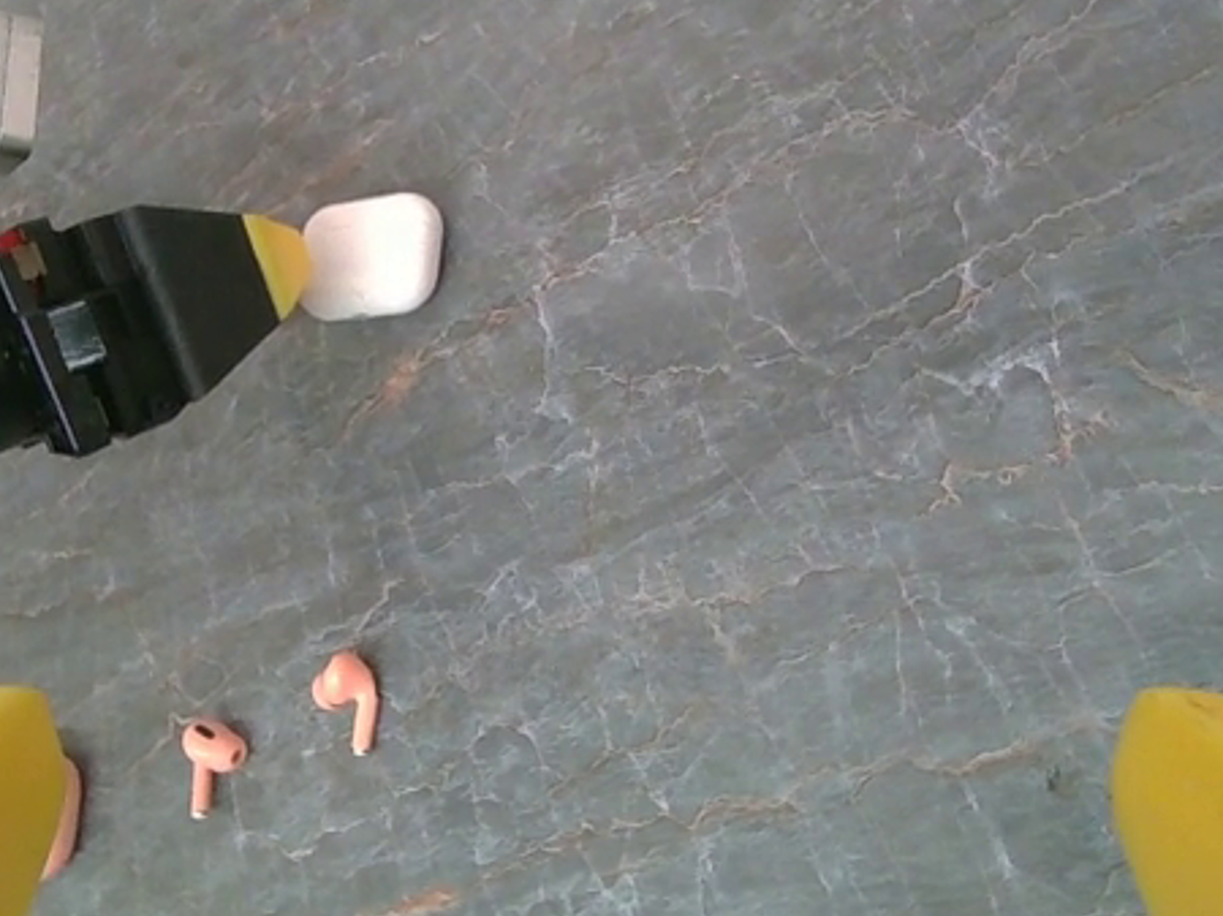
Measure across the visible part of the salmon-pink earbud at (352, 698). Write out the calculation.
Real span ≈ 2.5 cm
Opposite edges: (326, 664), (373, 724)
Apparent span = √((373 − 326)² + (724 − 664)²) = 76 px
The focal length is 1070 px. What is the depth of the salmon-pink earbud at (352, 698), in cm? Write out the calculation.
Distance from the camera = focal length × real span ÷ apparent span = 1070 × 2.5 ÷ 76 = 35.2 cm
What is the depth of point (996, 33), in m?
0.311
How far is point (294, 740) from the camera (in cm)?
36.0
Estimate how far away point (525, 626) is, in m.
0.331
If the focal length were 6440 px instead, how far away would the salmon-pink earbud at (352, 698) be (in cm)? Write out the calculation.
Distance from the camera = focal length × real span ÷ apparent span = 6440 × 2.5 ÷ 76 = 211.8 cm
